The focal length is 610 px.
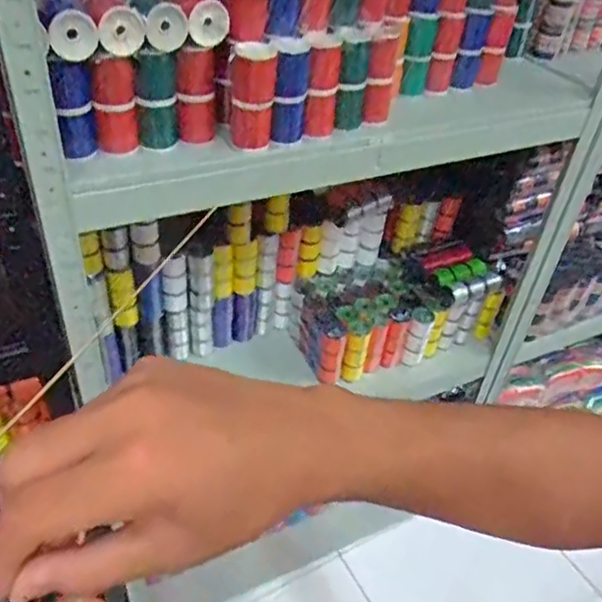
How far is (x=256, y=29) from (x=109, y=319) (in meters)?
0.556

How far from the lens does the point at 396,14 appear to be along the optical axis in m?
0.782

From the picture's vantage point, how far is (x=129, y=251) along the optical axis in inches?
38.42

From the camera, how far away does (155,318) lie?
1083 mm

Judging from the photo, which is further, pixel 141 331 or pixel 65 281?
pixel 141 331

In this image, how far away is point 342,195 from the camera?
3.599ft

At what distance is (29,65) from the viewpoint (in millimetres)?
518

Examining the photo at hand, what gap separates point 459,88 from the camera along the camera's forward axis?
2.945 ft

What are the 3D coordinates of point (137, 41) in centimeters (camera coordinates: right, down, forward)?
(-15.9, -25.3, 59.5)

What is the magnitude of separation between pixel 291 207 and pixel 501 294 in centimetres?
46.8

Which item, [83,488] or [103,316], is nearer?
[83,488]

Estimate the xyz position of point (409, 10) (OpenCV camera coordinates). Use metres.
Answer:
(0.142, -0.378, 0.795)

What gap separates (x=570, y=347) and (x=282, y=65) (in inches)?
42.78

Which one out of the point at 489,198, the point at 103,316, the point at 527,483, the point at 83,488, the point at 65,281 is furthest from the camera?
the point at 489,198

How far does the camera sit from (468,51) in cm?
87.4

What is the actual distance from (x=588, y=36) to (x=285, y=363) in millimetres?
821

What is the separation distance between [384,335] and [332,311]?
105 millimetres

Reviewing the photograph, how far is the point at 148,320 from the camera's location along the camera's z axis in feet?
3.541

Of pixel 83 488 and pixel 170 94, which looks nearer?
pixel 83 488

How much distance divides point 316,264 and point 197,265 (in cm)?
24.7

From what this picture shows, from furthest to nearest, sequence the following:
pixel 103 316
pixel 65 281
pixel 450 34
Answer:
pixel 103 316
pixel 450 34
pixel 65 281

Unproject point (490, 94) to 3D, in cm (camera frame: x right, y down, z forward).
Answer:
(29.0, -31.6, 93.4)

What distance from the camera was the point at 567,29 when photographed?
101.0 centimetres
